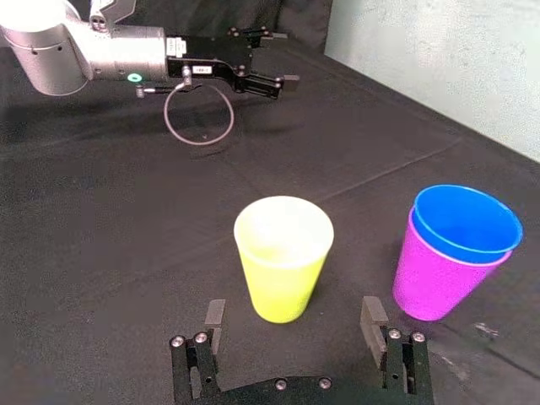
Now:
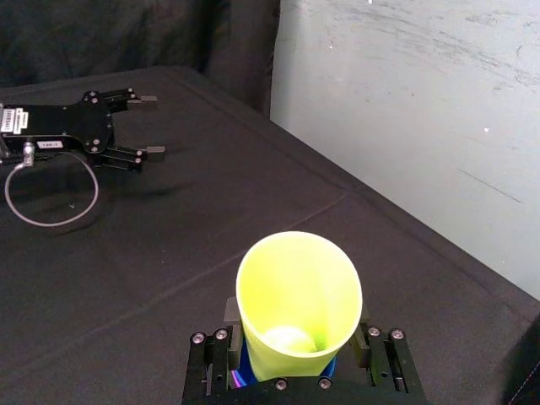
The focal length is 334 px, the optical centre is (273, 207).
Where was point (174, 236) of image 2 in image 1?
[298, 164]
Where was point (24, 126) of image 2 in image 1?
[184, 51]
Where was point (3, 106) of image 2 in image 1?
[166, 35]
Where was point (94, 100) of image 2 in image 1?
[236, 34]
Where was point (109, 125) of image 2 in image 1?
[250, 55]
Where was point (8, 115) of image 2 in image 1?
[170, 42]
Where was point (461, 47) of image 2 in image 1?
out of view
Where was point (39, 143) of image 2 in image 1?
[194, 68]
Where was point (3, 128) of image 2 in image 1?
[168, 52]
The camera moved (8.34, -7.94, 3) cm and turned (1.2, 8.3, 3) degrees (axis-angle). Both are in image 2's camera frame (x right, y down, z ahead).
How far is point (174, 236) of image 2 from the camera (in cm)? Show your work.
Same point in image 1: (298, 164)
Lens distortion: small
With the camera's turn undone = (298, 164) rotated by (-1.2, -8.3, -3) degrees = (247, 171)
Shift in x = 247 − 174 = 73 px
Pixels from centre = 247 − 273 = -26 px
Depth = (focal length × move right − pixels from centre × move ahead) ÷ shift = (334 × 8.34 − (-26) × 3) ÷ 73 = (2785.56 − (-78)) ÷ 73 = 2863.56 ÷ 73 = 39.2 cm
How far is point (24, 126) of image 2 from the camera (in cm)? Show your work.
Same point in image 1: (184, 51)
Lens distortion: small
With the camera's turn undone = (184, 51) rotated by (-1.2, -8.3, -3) degrees = (122, 58)
Shift in x = 122 − 24 = 98 px
Pixels from centre = 122 − 273 = -151 px
Depth = (focal length × move right − pixels from centre × move ahead) ÷ shift = (334 × 8.34 − (-151) × 3) ÷ 98 = (2785.56 − (-453)) ÷ 98 = 3238.56 ÷ 98 = 33.0 cm
